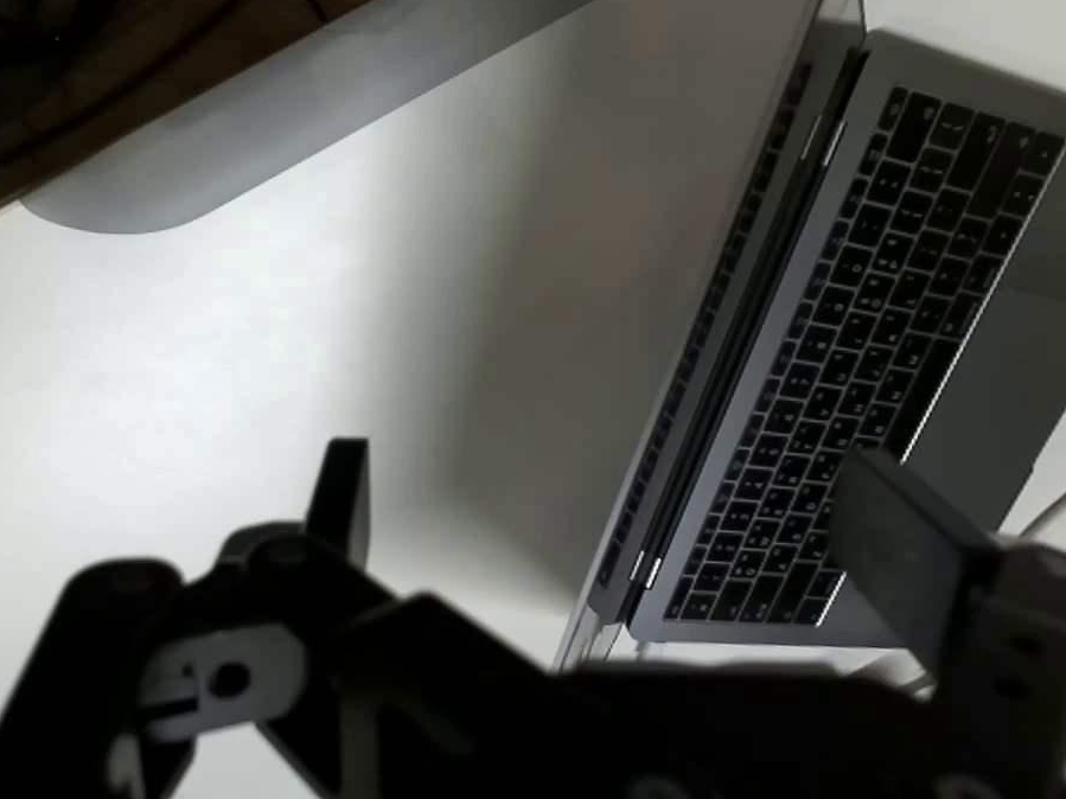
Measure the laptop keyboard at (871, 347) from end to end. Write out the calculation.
Physical size ~ 28.0 cm
Opposite edges: (745, 621), (981, 112)
Apparent size = sqrt((981 - 745)**2 + (621 - 112)**2) = 561 px
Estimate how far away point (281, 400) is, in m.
0.373
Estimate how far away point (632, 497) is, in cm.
43.9
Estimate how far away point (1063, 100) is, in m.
0.391
